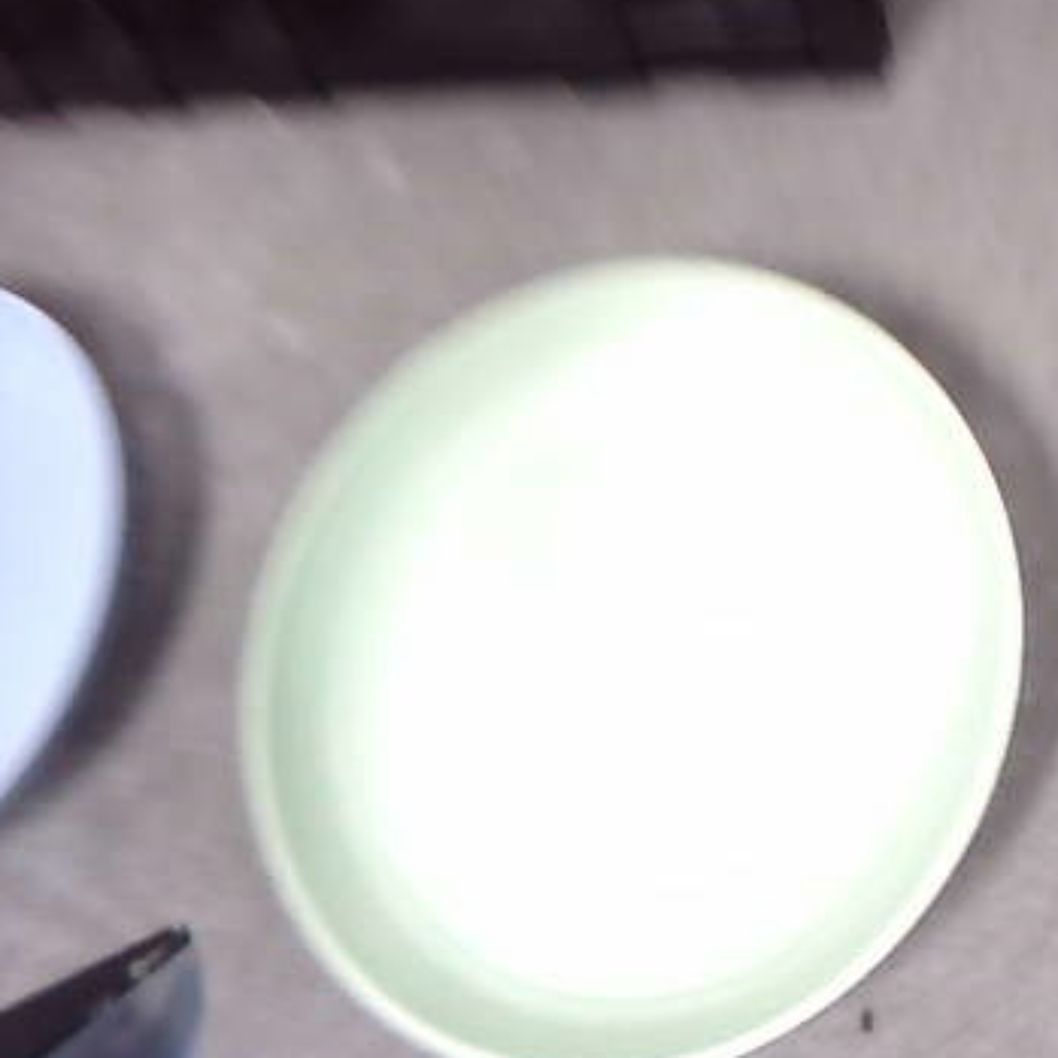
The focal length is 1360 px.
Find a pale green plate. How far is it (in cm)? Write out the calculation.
Location: (632, 662)
Opposite edges: (333, 968), (927, 374)
Span in pixels = √((927 - 333)² + (968 - 374)²) = 840 px
Physical span ≈ 20.5 cm
Depth = focal length · physical span / span in pixels = 1360 · 20.5 / 840 = 33.2 cm
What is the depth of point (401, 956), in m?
0.35
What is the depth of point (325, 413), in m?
0.40
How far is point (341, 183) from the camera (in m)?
0.42
